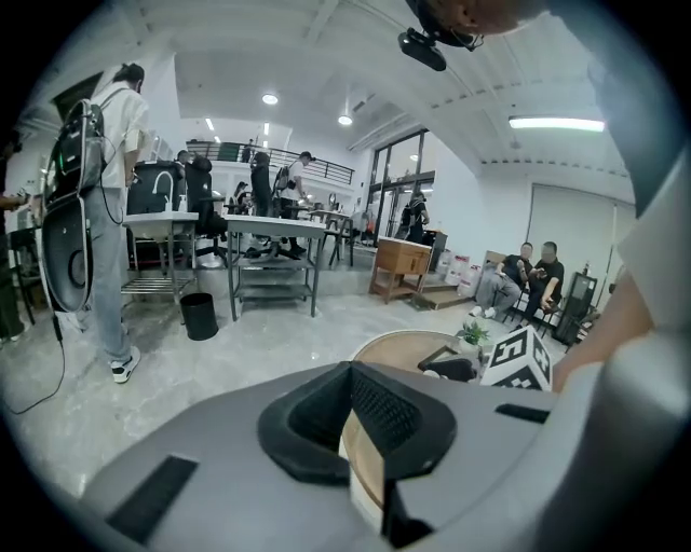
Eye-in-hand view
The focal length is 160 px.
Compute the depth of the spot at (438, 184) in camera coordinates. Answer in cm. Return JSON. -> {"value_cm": 361.1}
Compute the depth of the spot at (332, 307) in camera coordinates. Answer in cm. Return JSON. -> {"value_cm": 162.4}
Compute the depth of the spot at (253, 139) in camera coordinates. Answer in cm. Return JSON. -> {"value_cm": 531.8}
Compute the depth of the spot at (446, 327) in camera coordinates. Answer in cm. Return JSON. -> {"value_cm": 154.0}
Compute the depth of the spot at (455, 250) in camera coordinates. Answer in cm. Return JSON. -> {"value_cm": 338.1}
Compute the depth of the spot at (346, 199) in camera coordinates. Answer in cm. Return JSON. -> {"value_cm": 721.8}
